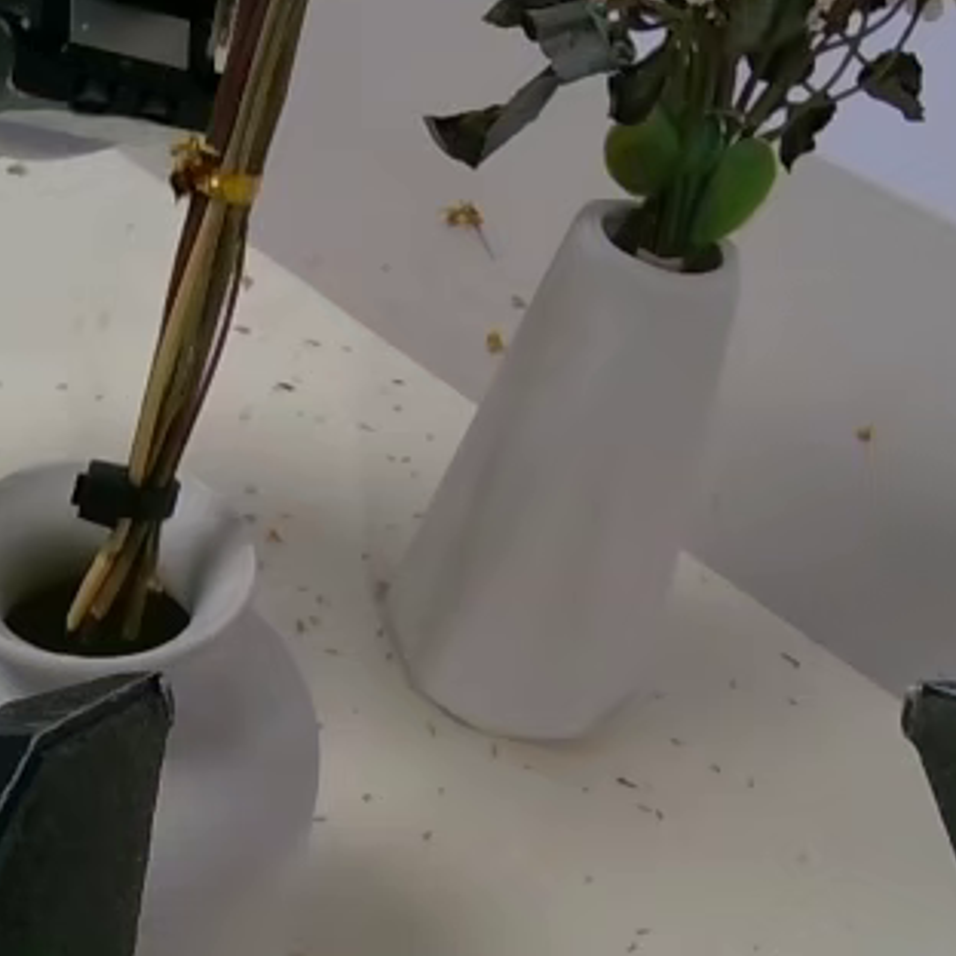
Question: the tall vase at (x=525, y=608) how wide
Reply in plain English.
Answer: The tall vase at (x=525, y=608) has a width of 6.1 cm.

Question: How far away does the tall vase at (x=525, y=608) sit from the point where this was shot? Reply in plain English.
Answer: Seen from the camera, the tall vase at (x=525, y=608) lies at a depth of 31.4 cm.

